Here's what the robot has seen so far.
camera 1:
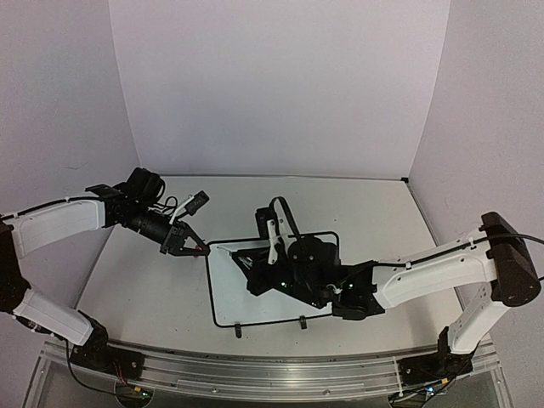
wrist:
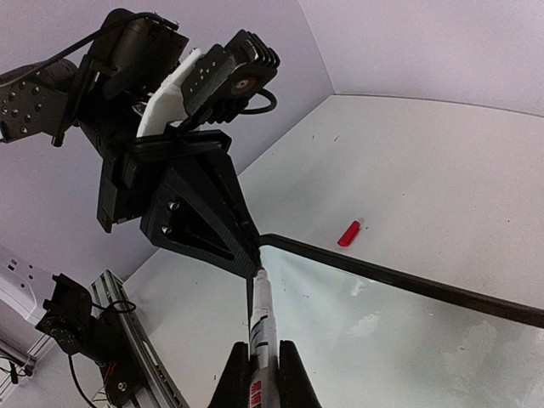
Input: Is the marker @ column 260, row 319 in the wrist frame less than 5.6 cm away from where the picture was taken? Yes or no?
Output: no
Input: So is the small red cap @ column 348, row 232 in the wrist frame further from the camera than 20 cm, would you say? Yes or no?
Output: yes
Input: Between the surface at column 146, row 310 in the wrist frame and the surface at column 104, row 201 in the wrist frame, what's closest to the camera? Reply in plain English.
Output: The closer one is the surface at column 104, row 201 in the wrist frame.
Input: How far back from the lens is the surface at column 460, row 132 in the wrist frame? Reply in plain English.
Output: I'd estimate 43.3 cm.
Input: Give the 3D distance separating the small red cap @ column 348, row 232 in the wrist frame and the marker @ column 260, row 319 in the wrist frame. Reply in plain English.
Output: I get 31.0 cm.
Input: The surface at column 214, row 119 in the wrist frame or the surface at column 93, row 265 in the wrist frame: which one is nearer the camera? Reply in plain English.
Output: The surface at column 214, row 119 in the wrist frame.
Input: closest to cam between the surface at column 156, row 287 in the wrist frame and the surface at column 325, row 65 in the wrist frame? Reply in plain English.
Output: It's the surface at column 156, row 287 in the wrist frame.
